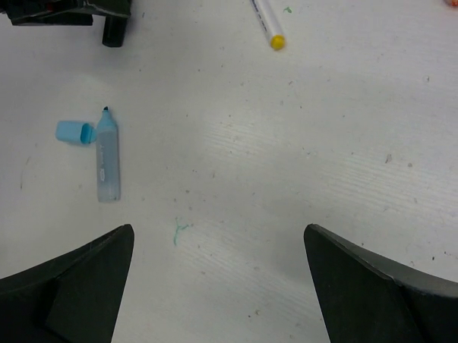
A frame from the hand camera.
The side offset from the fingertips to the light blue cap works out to 0.150 metres to the left.
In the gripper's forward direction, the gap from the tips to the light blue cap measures 0.165 metres.
